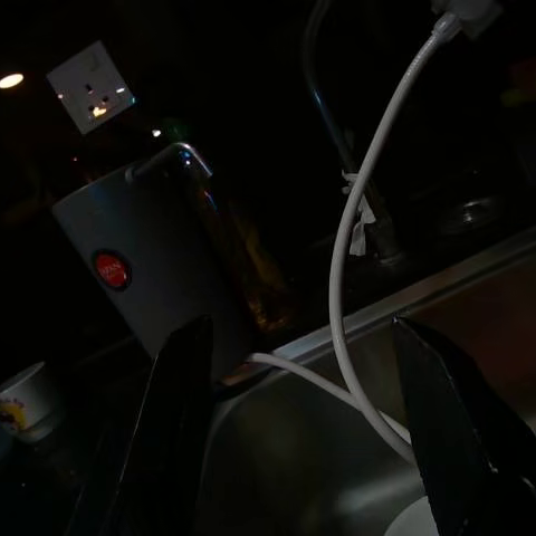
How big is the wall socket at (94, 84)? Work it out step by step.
True size ≈ 7.8 cm
Edge pixels: (64, 104), (117, 71)
Size in pixels = √((117 - 64)² + (104 - 71)²) = 62 px
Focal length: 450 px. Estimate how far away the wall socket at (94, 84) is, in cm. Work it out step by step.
Distance from the camera = focal length × true size / size in pixels = 450 × 7.8 / 62 = 56.6 cm
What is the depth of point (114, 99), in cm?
54.6
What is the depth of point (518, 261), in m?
0.449
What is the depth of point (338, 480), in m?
0.494
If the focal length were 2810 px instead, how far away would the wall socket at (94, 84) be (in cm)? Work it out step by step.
Distance from the camera = focal length × true size / size in pixels = 2810 × 7.8 / 62 = 353.5 cm
